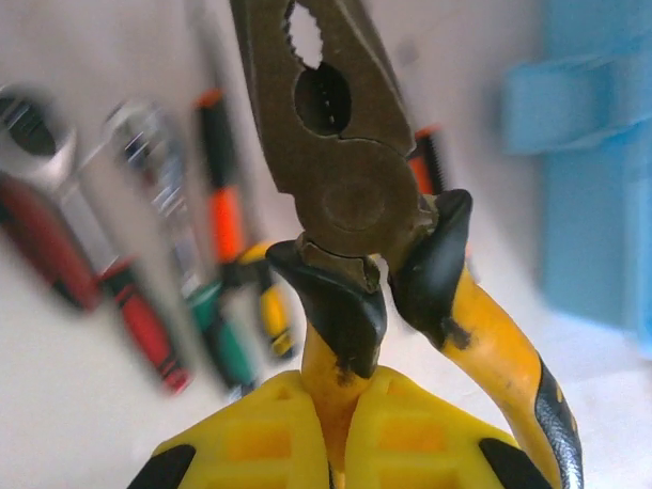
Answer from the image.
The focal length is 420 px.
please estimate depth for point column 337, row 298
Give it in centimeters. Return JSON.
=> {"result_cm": 7.2}
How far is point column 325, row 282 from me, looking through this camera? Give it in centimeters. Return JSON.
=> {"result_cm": 7.2}
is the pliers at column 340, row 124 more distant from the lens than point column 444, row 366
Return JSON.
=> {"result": false}
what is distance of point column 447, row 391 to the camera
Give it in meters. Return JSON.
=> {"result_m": 0.255}
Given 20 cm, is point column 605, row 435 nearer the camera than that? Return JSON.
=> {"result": false}
